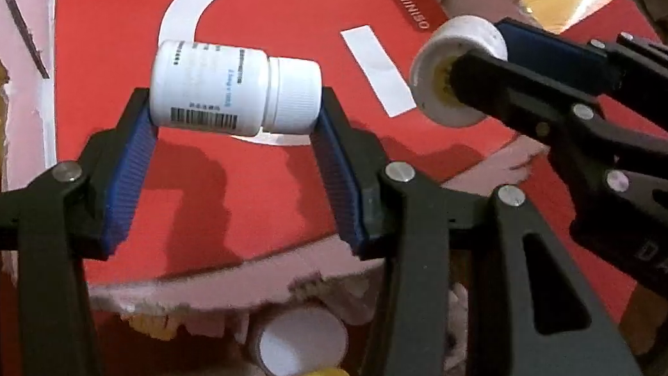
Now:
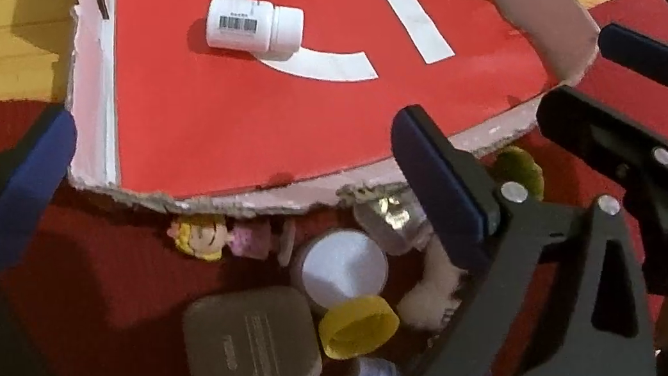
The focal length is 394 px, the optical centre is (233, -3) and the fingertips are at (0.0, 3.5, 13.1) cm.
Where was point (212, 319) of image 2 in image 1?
out of view
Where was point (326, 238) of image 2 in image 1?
[283, 315]
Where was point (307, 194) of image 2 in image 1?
[260, 284]
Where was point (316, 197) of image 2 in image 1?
[268, 291]
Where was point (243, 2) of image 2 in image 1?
[190, 53]
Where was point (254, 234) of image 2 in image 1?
[207, 316]
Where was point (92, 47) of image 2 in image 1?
[27, 121]
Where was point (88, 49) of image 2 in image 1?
[21, 126]
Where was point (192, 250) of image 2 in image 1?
[147, 332]
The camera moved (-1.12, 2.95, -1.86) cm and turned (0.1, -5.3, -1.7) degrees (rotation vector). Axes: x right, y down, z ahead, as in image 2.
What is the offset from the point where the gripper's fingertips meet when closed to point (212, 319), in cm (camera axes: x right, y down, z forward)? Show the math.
Match in image 1: out of view, so can't triangulate
Estimated depth ≈ 10.7 cm
Right of the camera ≈ -0.8 cm
Down from the camera ≈ 11.6 cm
Offset = (right, down, depth) − fingertips = (-0.8, 11.6, 10.7) − (0.0, 3.5, 13.1) = (-0.8, 8.1, -2.4) cm
Between the fingers? no
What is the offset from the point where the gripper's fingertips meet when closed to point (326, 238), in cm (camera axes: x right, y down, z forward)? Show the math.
Match in image 1: (283, 315)
Lens distortion: too large to triangulate
Estimated depth ≈ 13.6 cm
Right of the camera ≈ 3.8 cm
Down from the camera ≈ 9.8 cm
Offset = (right, down, depth) − fingertips = (3.8, 9.8, 13.6) − (0.0, 3.5, 13.1) = (3.8, 6.3, 0.5) cm
Between the fingers? no
